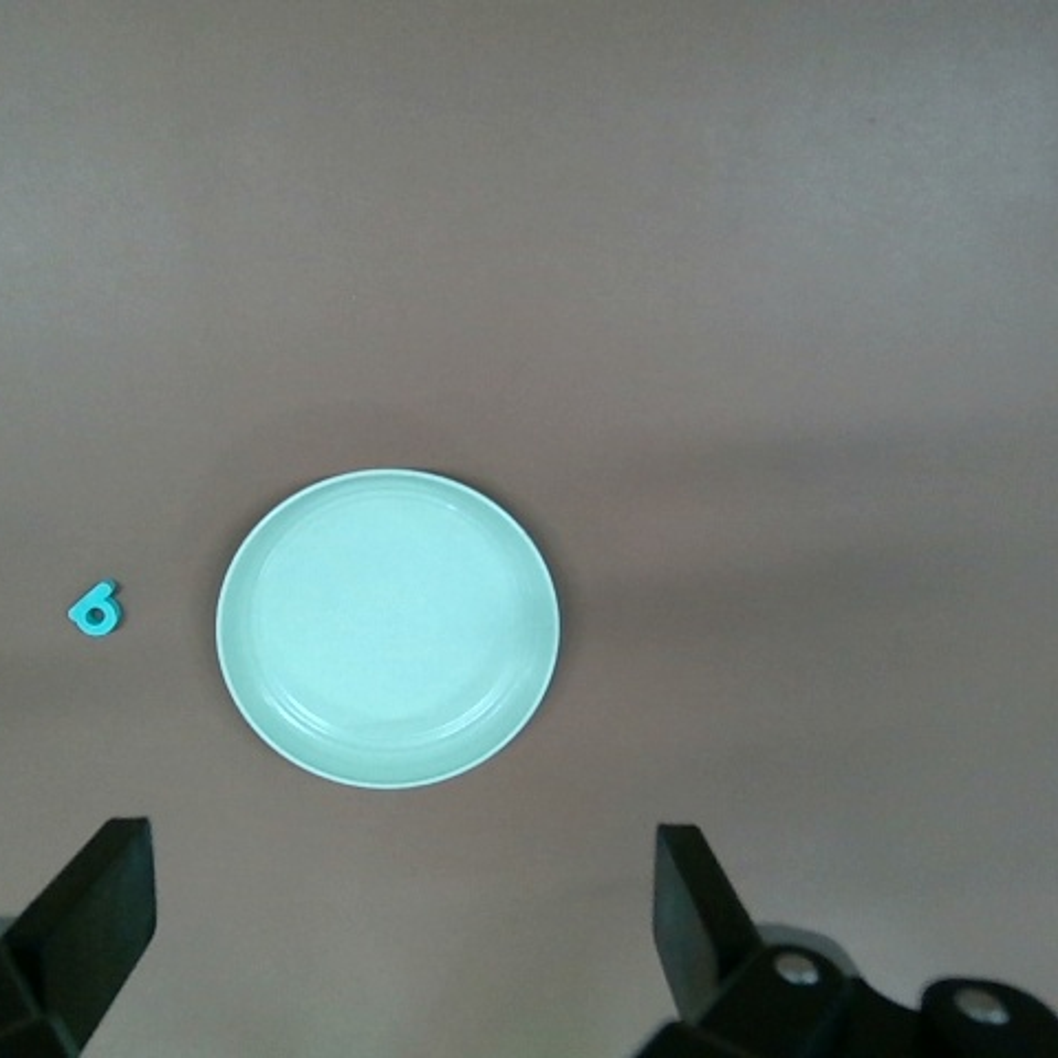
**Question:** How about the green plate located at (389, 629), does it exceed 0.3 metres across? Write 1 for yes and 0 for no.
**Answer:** 0

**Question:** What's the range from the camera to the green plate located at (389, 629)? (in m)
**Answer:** 0.515 metres

